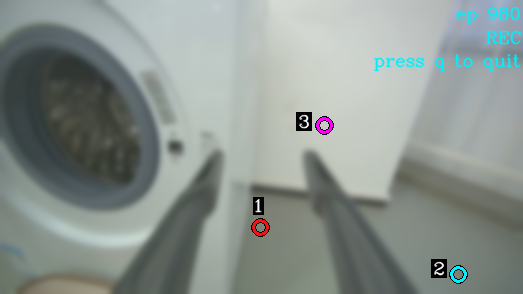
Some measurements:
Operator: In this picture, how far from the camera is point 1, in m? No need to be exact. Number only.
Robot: 0.84
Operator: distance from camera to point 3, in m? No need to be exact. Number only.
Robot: 0.92
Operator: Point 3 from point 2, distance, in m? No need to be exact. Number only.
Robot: 0.74
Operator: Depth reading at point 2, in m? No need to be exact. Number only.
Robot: 0.69
